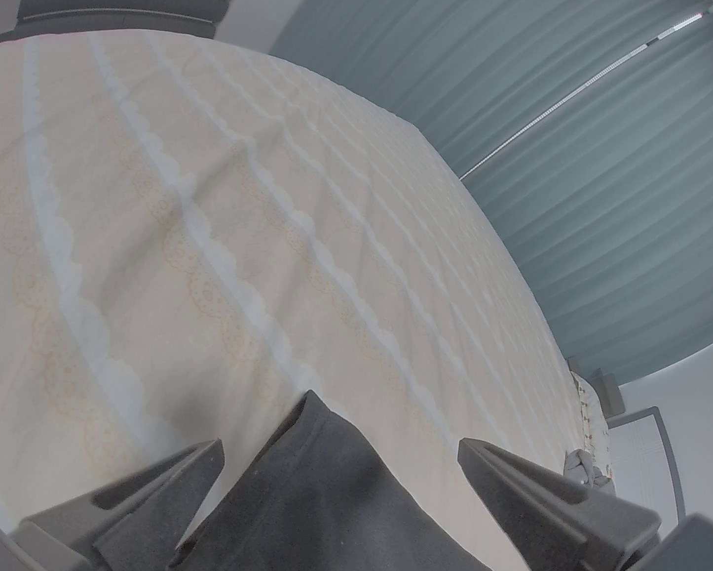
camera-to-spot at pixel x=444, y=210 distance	52.7 centimetres
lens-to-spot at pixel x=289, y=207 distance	19.5 centimetres
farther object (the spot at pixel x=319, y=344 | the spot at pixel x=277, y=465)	the spot at pixel x=319, y=344
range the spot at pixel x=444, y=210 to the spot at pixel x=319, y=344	47.2 centimetres
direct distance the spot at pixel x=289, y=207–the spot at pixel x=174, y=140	10.3 centimetres
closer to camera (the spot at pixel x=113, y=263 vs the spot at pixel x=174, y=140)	the spot at pixel x=113, y=263
